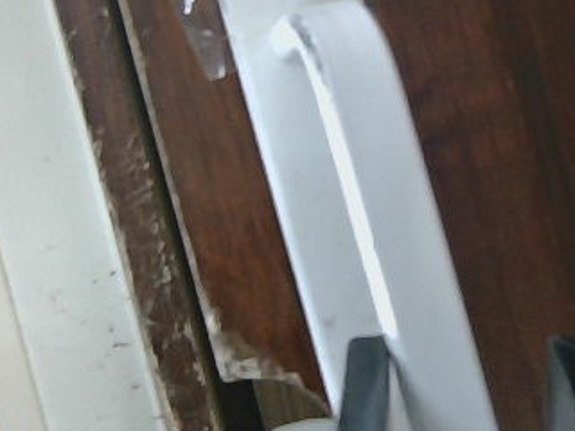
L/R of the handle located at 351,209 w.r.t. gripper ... left
